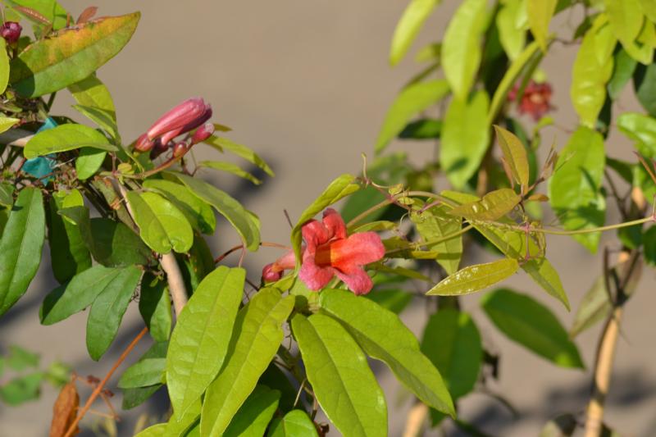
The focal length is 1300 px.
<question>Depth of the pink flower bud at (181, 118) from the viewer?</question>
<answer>30.9 inches.</answer>
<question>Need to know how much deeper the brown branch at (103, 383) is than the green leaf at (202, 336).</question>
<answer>5.7 inches.</answer>
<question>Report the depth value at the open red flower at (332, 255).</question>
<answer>29.2 inches.</answer>
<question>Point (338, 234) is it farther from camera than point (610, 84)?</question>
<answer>No.</answer>
